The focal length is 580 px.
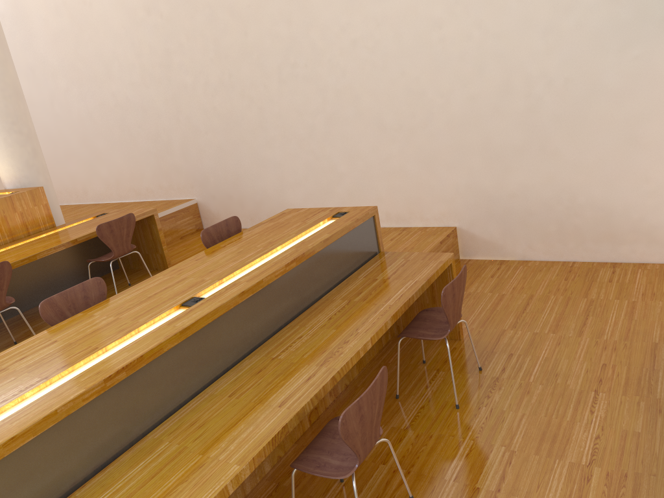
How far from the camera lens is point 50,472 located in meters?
1.96

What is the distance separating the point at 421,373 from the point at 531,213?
2017 mm

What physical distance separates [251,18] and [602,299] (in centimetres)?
402

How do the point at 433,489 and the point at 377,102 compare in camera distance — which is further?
the point at 377,102

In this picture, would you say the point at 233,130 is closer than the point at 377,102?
No

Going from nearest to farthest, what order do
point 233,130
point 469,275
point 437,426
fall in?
point 437,426, point 469,275, point 233,130

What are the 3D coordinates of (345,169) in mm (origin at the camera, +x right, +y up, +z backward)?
(136, 773, -5593)

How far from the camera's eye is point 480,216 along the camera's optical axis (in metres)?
5.05

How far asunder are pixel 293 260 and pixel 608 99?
277 centimetres

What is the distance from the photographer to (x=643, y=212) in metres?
4.38

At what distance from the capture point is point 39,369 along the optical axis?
90.1 inches

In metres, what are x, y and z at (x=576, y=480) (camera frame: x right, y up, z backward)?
(1.05, -0.99, -2.47)

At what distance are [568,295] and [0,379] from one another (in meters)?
3.58

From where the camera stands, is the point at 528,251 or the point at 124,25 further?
the point at 124,25

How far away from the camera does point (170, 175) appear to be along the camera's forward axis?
687cm

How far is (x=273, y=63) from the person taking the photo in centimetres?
560

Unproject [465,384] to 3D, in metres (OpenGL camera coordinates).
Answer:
(0.77, -0.78, -3.31)

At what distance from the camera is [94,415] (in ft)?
6.89

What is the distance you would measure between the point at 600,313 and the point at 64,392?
3278mm

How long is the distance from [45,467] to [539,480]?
197cm

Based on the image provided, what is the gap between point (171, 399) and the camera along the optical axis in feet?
7.89

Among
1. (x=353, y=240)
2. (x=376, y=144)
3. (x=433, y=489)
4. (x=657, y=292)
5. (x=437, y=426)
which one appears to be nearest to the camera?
(x=433, y=489)

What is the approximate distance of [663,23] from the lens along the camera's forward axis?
12.8 feet
